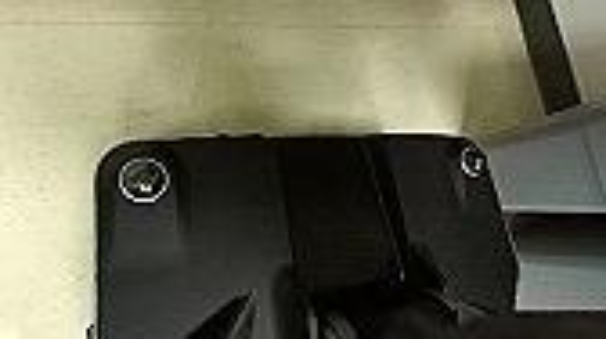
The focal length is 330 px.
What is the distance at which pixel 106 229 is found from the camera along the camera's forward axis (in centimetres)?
37.2

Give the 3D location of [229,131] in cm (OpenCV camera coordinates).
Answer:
(-17.0, -8.7, 75.3)

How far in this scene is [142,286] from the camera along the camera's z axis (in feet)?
1.235

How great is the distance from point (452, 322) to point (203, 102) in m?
0.636

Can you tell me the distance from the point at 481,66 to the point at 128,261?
3.901 ft

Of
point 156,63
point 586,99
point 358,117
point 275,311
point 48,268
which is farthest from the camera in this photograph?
point 586,99

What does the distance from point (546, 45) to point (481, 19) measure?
0.279m

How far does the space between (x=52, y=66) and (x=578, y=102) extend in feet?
5.069

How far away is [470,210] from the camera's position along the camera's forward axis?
0.570 metres

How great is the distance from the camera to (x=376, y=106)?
926 mm

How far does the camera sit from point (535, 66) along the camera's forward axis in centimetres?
123.6

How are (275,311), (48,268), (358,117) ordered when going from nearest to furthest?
(275,311) → (48,268) → (358,117)

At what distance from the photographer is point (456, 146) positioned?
59.6 centimetres

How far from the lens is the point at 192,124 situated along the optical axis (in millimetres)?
727

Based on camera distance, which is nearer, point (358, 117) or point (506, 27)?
point (358, 117)

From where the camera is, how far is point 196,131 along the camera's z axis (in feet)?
2.385

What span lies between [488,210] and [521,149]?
348 millimetres

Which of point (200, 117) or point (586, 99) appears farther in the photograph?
point (586, 99)

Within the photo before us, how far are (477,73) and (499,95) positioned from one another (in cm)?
11.4

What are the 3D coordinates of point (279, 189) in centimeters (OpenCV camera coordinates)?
(-3.2, 2.7, 45.0)

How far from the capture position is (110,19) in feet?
2.294

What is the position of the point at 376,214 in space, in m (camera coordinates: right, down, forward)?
(0.121, 0.074, 0.535)

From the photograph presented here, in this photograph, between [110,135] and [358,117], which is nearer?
[110,135]
